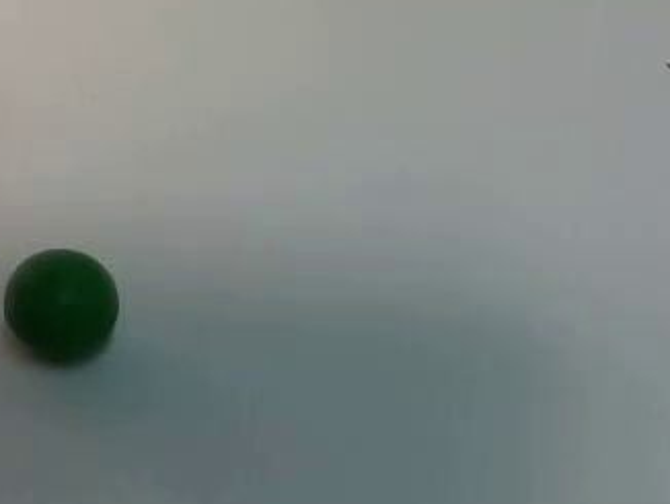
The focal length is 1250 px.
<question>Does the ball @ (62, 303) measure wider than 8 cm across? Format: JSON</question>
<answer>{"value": false}</answer>
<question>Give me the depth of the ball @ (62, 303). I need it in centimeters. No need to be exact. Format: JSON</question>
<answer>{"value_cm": 48}</answer>
